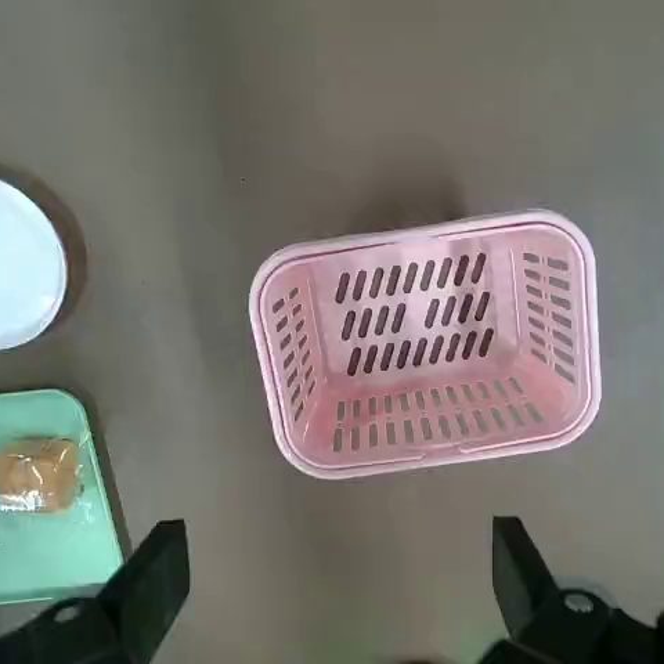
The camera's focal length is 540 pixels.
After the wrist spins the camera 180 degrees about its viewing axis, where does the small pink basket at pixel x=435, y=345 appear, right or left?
left
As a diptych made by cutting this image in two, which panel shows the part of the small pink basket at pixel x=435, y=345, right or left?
right
